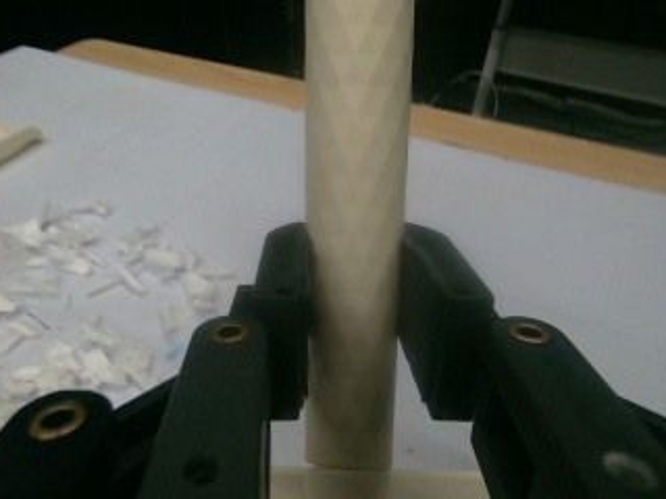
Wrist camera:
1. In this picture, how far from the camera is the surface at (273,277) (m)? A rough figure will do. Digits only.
0.08
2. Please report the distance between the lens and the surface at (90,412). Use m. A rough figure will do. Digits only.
0.06
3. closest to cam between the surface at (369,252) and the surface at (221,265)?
surface at (369,252)
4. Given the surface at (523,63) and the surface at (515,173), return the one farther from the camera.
surface at (523,63)
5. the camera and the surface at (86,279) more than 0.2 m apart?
yes
